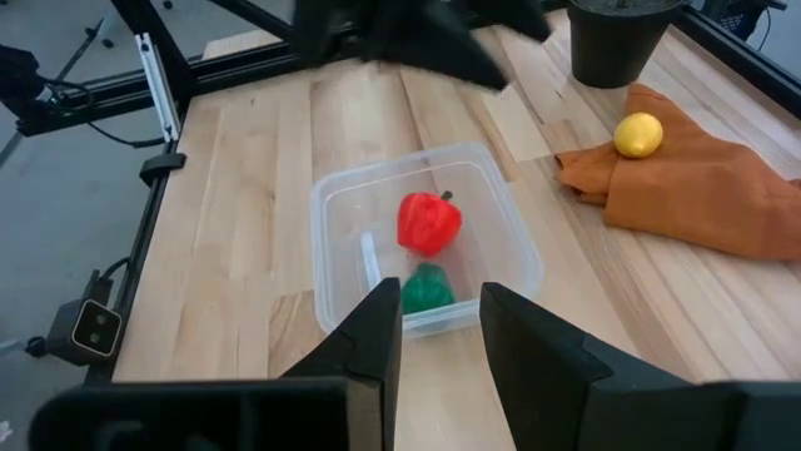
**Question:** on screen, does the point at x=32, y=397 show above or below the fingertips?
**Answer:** Below

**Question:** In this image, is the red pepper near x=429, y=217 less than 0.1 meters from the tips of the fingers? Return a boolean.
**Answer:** False

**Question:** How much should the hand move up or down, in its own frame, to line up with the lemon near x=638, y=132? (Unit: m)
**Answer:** up by 0.006

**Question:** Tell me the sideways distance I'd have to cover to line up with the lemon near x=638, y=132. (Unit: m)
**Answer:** right by 0.227

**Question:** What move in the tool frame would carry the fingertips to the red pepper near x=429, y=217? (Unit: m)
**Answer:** right by 0.016, then down by 0.059, then forward by 0.242

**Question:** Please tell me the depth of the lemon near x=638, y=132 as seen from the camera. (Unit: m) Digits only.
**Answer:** 0.400

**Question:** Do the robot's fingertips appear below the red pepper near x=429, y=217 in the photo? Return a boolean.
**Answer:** True

